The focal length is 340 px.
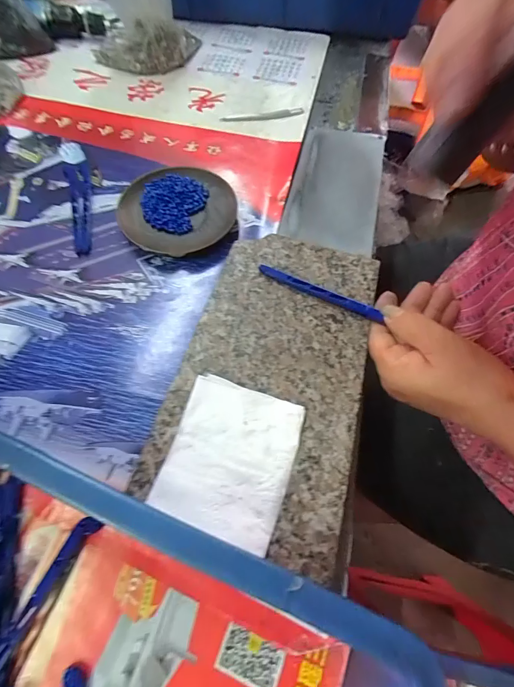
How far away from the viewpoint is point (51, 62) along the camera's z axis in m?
0.45

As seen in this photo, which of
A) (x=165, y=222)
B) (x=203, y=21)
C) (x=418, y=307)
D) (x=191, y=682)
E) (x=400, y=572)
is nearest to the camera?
(x=191, y=682)

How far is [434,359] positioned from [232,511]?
0.16 metres

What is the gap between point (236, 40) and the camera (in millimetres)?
506

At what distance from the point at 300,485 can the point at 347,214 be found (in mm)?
259

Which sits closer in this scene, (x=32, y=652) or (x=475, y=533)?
(x=32, y=652)

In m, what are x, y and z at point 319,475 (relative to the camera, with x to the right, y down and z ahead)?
(0.041, 0.084, 0.221)

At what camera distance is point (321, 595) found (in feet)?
0.49

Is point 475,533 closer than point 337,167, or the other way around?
point 475,533

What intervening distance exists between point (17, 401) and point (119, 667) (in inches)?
7.18

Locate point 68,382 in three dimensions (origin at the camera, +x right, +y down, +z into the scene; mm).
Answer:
(-148, 30, 266)

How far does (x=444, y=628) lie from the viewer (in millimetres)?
705

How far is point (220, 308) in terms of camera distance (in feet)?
0.89

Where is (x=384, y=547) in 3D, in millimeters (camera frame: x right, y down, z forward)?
(302, 478, 818)

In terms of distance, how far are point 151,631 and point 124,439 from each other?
112mm

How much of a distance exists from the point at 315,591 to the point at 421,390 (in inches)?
5.33

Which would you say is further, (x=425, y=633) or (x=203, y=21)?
(x=425, y=633)

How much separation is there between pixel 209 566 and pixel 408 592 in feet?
2.21

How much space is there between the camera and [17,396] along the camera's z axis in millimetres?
260

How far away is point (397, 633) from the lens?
146 mm

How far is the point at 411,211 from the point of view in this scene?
1166 mm

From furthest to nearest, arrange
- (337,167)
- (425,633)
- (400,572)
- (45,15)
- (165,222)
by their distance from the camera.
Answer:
(400,572) > (425,633) > (45,15) > (337,167) > (165,222)

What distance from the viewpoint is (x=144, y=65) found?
0.44 meters
